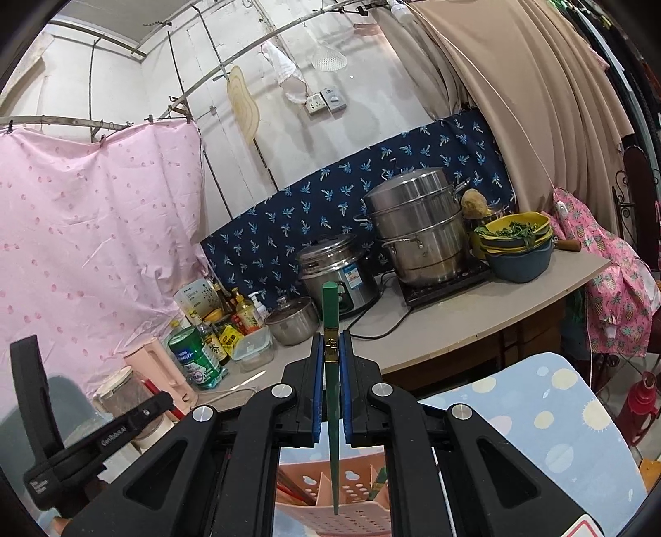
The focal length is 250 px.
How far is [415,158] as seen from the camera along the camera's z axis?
3.032 ft

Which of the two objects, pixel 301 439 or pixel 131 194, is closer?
pixel 301 439

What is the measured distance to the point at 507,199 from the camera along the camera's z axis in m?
0.80

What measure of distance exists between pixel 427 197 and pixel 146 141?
117.7 cm

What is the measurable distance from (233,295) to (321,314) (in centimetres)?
42.6

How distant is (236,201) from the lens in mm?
1183

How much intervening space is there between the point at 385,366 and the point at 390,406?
0.51m

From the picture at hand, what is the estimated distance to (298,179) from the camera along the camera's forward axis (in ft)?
3.67

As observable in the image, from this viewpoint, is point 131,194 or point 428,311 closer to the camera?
point 428,311

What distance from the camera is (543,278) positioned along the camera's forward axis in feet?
1.73

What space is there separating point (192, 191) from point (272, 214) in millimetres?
456

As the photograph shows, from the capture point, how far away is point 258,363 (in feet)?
2.55

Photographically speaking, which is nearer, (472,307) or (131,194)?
(472,307)

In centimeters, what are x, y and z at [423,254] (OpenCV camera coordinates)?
(25.1, -6.3, 67.7)

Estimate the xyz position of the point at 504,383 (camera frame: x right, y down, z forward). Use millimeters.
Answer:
(313, 193, 359)

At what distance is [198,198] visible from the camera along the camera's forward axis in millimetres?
1131

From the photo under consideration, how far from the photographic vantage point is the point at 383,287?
3.291ft
